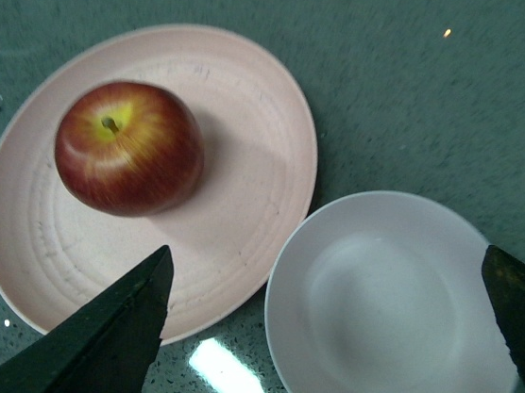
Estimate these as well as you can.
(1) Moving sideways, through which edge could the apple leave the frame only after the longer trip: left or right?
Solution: Right.
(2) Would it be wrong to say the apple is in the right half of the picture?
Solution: Yes.
